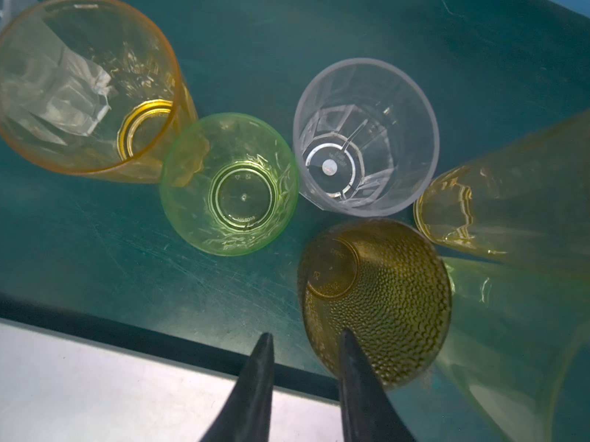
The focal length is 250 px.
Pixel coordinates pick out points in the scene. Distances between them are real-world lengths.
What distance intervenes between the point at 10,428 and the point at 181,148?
225mm

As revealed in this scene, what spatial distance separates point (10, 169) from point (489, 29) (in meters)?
0.446

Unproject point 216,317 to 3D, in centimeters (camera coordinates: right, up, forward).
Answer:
(-6.2, -7.2, 20.6)

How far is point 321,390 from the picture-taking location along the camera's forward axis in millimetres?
214

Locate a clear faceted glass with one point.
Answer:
(365,137)

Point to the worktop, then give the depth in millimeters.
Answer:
(60, 237), 195 millimeters

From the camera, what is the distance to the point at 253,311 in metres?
0.210

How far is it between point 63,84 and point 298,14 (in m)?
0.189

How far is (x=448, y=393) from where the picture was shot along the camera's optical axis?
0.741 feet

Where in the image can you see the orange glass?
[79,84]

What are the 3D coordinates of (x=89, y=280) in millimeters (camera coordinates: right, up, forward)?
(-157, -42, 197)

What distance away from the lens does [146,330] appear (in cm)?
20.1

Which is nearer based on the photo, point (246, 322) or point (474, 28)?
point (246, 322)

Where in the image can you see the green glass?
[228,183]

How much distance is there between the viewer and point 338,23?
22.1 centimetres

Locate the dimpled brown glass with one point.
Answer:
(386, 302)

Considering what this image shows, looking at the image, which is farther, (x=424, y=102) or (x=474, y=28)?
(x=474, y=28)

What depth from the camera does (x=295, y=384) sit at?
21.2 centimetres

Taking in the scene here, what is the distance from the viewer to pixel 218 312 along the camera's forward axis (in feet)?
0.678

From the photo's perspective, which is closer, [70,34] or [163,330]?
[70,34]

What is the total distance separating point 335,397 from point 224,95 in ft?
0.837

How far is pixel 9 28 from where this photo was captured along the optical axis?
110 mm
